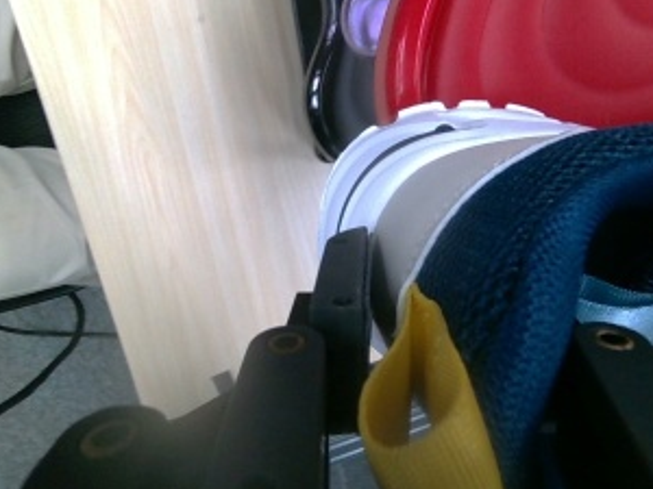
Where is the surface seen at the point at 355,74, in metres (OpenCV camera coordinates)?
(0.024, -0.137, 0.378)

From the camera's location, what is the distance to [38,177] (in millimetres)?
562

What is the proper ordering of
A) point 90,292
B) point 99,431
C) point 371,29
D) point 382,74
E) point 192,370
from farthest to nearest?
point 90,292, point 192,370, point 371,29, point 382,74, point 99,431

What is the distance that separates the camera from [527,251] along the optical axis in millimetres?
71

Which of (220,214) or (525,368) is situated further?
(220,214)

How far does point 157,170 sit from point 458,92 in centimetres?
36.2

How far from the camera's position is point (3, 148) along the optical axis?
0.589 m

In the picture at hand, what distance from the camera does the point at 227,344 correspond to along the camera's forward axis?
0.528 m

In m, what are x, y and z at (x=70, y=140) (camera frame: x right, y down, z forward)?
(-0.233, -0.096, 0.459)

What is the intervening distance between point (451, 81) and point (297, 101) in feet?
1.037

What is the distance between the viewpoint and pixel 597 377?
0.060 meters

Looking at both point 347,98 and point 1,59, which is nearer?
point 347,98

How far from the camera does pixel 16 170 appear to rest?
22.13 inches

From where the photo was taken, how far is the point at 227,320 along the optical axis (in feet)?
1.714

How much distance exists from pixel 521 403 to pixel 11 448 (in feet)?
4.898

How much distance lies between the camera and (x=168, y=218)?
0.489 metres

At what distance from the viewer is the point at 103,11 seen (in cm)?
43.8

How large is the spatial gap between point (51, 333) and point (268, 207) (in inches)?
35.98

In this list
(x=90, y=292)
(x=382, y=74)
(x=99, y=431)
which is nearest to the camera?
(x=99, y=431)

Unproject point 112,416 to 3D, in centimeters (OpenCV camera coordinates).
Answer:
(-2.8, 2.2, 6.5)

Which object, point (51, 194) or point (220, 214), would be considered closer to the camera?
point (220, 214)

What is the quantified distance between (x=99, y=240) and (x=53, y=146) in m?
0.221

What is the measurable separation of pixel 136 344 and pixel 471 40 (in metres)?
0.457
